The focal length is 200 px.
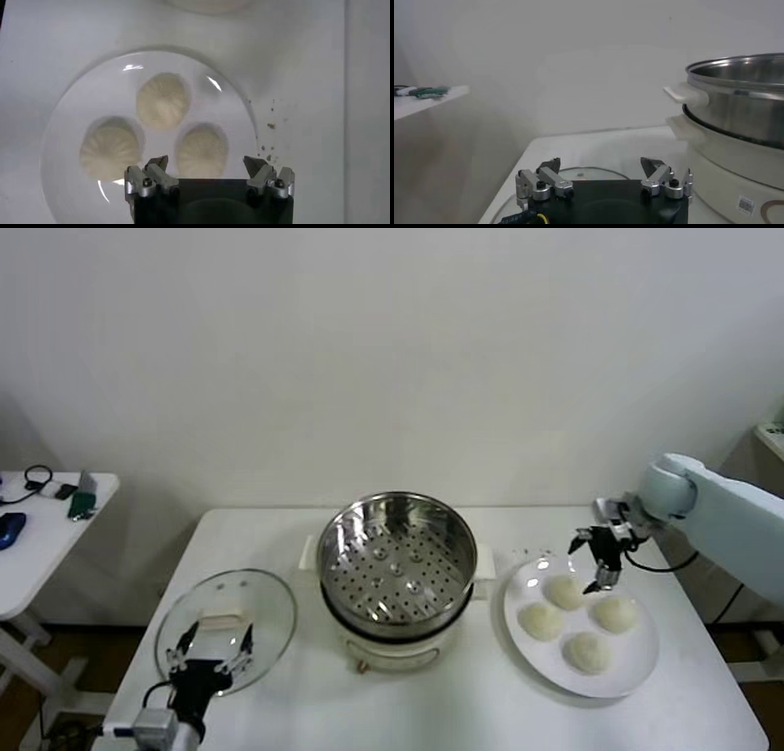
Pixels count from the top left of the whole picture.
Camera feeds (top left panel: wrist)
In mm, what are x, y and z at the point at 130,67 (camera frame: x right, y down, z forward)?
(-105, -72, 313)

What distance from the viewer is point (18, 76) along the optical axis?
0.300 m

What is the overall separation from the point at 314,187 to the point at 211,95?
0.250m

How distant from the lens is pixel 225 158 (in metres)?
0.334

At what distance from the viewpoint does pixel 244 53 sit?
35.6 cm

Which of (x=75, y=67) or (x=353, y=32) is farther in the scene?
(x=353, y=32)

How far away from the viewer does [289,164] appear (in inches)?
13.88

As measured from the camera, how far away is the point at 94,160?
10.89 inches

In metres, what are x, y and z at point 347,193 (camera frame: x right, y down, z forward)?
(0.276, 0.149, 0.363)

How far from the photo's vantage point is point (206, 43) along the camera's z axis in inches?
13.66

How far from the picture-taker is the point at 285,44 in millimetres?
368

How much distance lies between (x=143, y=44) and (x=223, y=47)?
0.136 m

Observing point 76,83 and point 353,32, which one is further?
point 353,32

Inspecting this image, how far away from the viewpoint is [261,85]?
356mm

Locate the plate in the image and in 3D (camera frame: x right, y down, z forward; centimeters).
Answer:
[67,182], at (-19.2, 10.3, 29.2)

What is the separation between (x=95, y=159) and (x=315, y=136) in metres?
0.369

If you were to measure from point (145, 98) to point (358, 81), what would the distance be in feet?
1.274
